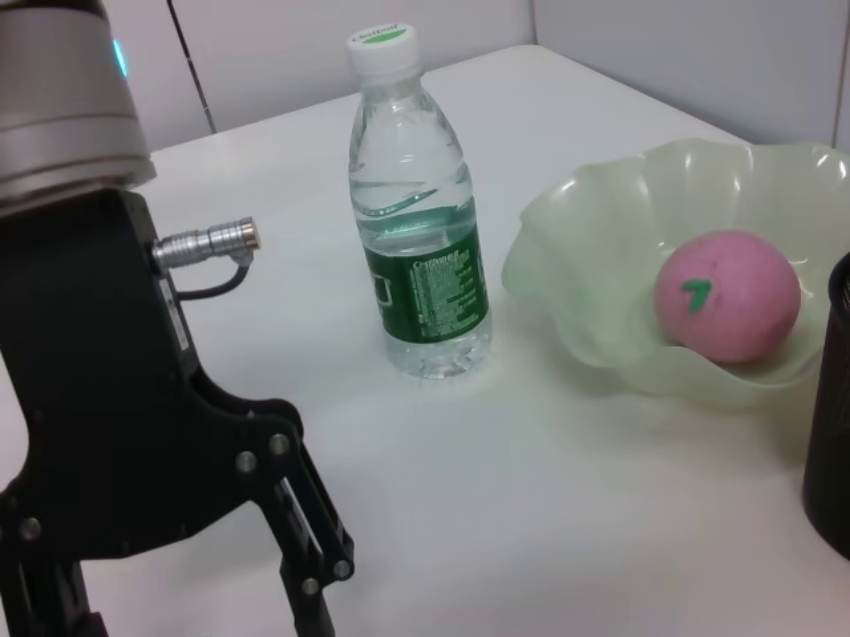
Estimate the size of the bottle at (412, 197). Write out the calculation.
True size ≈ 17.8 cm
Opposite edges: (378, 26), (448, 376)
Apparent size = √((448 − 378)² + (376 − 26)²) = 357 px
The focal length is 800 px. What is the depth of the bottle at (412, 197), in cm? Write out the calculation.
Distance = focal length × true size / apparent size = 800 × 17.8 / 357 = 39.9 cm
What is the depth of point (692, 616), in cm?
30.0
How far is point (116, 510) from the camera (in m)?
0.224
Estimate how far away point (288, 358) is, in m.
0.471
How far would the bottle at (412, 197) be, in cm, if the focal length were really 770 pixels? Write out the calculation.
Distance = focal length × true size / apparent size = 770 × 17.8 / 357 = 38.4 cm
